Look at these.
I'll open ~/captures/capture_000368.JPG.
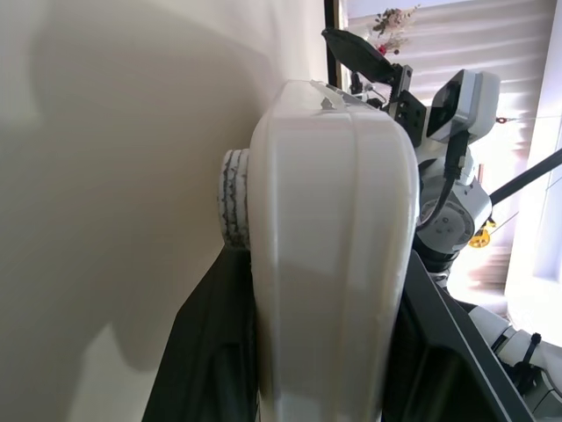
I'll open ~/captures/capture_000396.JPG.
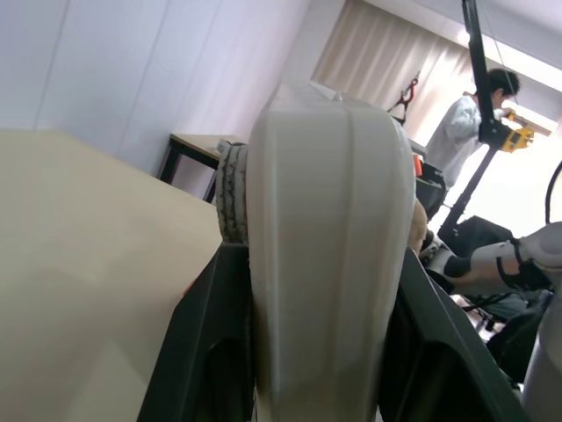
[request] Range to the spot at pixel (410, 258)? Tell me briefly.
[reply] About 7.3cm.
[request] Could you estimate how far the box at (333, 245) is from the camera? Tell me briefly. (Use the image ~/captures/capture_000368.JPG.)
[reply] About 5.6cm from the camera.
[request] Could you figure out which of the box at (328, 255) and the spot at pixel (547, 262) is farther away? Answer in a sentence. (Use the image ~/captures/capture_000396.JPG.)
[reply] The spot at pixel (547, 262) is the more distant one.
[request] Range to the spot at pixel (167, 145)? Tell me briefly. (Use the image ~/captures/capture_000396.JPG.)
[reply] 111.3cm, roughly.
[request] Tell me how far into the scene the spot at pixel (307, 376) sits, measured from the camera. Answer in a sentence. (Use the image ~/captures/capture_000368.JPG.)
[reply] The camera is 6.2cm from the spot at pixel (307, 376).
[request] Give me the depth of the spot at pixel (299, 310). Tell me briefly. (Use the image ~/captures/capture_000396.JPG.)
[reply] 6.0cm from the camera.
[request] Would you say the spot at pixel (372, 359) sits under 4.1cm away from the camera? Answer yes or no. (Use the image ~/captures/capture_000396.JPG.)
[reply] No
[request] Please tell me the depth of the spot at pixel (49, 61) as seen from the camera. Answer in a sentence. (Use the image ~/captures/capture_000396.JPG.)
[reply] It's about 63.9cm away.
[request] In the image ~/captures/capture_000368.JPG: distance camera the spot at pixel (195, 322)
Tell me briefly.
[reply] Around 5.7cm.
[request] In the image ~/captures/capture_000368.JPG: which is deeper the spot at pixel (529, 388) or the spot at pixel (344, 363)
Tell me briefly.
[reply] Probably the spot at pixel (529, 388).
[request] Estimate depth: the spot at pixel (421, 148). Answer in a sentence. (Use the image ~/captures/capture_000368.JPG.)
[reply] It's 27.5cm away.
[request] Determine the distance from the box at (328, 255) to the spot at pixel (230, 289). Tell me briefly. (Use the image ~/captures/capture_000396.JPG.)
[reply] Somewhere around 1.9cm.
